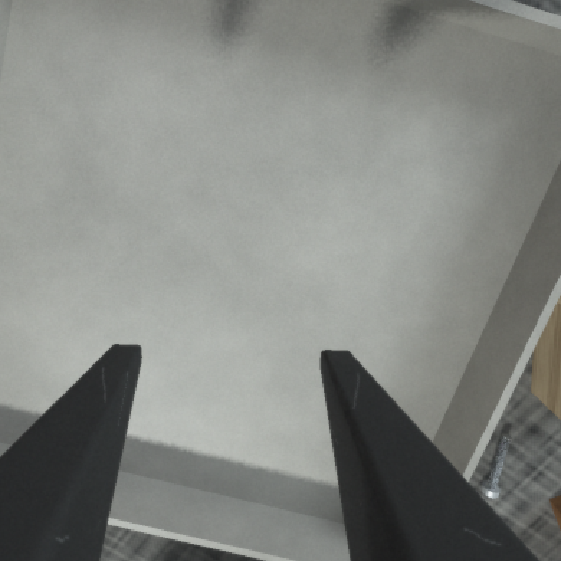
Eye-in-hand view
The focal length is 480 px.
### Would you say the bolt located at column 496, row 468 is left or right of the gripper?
right

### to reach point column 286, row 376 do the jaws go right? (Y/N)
Y

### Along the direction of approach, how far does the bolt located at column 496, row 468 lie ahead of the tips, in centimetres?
6.0

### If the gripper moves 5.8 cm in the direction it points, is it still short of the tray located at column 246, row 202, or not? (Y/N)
Y

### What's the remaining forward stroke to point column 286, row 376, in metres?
0.070

